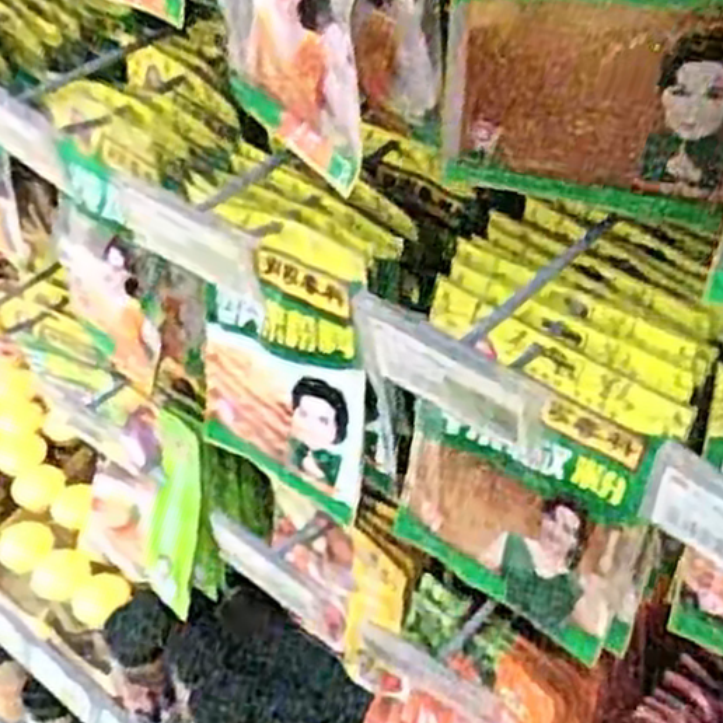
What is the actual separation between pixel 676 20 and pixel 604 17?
0.03 metres

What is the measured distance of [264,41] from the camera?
491mm

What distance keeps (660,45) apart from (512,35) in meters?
0.06

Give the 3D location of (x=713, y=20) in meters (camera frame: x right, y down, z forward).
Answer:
(0.136, -0.132, 0.419)

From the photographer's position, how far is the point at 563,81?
1.533 feet

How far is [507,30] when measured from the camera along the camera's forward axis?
46.0 centimetres

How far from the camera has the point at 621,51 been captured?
0.45 meters

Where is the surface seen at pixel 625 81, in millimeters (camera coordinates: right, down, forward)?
(109, -116, 452)

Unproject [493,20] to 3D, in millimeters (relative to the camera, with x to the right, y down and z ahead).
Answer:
(55, -143, 460)

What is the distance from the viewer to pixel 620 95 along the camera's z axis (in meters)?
0.46

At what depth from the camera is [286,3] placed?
1.550 feet

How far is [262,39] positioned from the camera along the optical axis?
0.49 metres

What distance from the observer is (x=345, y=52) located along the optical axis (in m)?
0.46

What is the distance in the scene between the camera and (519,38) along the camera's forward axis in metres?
0.46
